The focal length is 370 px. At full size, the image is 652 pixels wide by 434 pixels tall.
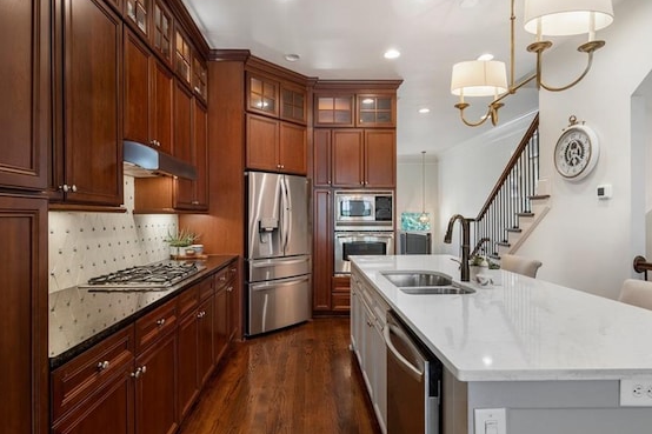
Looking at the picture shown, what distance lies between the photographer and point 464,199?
28.7ft

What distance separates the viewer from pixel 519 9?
3.15 meters

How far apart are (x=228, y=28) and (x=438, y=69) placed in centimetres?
246

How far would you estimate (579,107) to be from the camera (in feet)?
11.8

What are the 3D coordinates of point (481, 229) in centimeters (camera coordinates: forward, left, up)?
(599, -246, -21)

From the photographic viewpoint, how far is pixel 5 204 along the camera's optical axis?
906 millimetres

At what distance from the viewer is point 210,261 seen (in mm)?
3276

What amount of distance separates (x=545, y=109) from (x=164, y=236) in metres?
4.11

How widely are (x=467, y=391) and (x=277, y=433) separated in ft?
5.24

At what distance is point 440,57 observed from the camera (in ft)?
13.4

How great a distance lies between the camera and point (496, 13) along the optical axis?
3.19m

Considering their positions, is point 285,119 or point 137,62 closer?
point 137,62

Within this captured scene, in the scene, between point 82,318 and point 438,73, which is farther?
point 438,73

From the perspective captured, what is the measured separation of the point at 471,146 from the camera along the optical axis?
27.9 feet

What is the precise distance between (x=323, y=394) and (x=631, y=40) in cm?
366

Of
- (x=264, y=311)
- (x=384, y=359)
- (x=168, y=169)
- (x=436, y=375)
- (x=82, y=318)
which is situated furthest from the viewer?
(x=264, y=311)

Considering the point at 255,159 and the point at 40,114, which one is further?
the point at 255,159

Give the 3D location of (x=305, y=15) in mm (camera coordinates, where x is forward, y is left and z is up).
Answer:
(3174, 179, 1711)

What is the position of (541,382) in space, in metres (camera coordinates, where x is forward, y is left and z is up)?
(1.02, -0.58, -0.45)

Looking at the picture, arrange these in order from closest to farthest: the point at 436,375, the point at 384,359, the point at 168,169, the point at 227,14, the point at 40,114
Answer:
the point at 40,114 < the point at 436,375 < the point at 384,359 < the point at 168,169 < the point at 227,14

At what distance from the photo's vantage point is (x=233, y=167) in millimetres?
3851

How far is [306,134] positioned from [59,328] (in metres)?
3.66

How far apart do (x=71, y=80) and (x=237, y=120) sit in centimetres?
239
